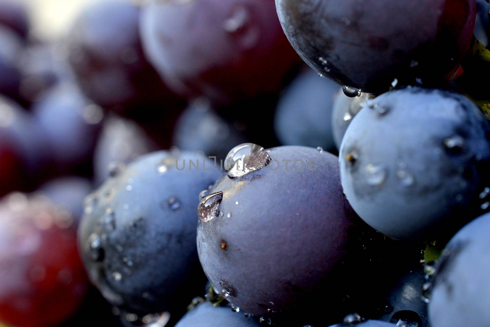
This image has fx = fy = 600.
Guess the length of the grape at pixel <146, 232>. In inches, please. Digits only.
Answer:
0.6
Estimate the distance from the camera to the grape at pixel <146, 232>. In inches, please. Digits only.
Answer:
2.2
